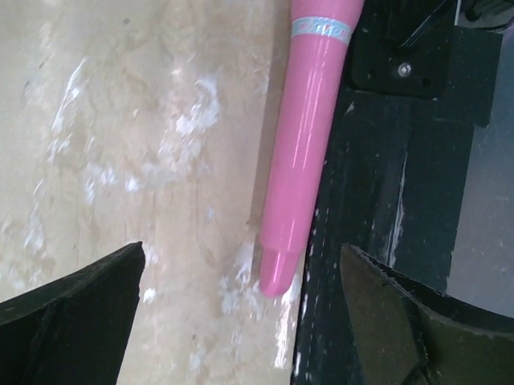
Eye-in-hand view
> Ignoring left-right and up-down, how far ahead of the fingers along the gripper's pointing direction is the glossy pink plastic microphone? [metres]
About 0.122 metres
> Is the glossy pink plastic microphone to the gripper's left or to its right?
Right
